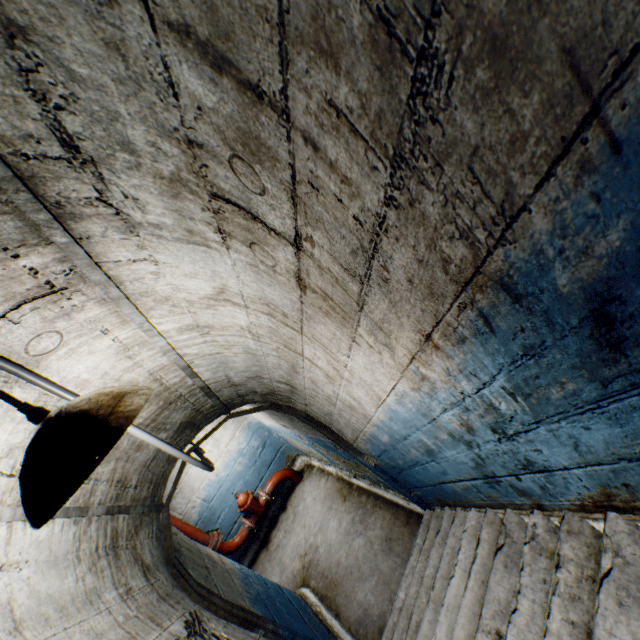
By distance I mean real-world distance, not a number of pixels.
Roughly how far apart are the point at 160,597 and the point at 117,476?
0.99 m

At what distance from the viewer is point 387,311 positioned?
117cm

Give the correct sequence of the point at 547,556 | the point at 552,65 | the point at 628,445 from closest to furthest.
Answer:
the point at 552,65
the point at 628,445
the point at 547,556

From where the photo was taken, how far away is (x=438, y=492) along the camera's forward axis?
3072 millimetres

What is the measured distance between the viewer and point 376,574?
13.2 ft

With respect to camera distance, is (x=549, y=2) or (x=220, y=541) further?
(x=220, y=541)

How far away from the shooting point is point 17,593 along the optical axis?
1.24m

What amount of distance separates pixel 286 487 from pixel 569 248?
22.5 feet

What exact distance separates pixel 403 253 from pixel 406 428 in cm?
151

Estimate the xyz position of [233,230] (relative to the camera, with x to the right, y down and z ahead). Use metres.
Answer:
(-0.30, -0.31, 1.12)

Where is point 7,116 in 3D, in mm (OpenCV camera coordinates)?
(-685, -446, 702)

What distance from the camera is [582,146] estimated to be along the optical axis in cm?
53

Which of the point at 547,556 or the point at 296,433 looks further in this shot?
the point at 296,433

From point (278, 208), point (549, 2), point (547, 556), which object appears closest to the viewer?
point (549, 2)

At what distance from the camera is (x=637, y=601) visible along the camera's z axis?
1.28 metres

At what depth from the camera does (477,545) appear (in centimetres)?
246

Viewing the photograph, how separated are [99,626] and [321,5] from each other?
8.24ft

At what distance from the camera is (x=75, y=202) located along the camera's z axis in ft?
2.97

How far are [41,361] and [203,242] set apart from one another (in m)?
0.74

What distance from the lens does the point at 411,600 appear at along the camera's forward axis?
10.5 ft

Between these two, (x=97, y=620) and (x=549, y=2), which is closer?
(x=549, y=2)

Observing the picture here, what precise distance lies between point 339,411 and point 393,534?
9.00ft

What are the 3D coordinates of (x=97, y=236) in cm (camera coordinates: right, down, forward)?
(-70, -26, 101)
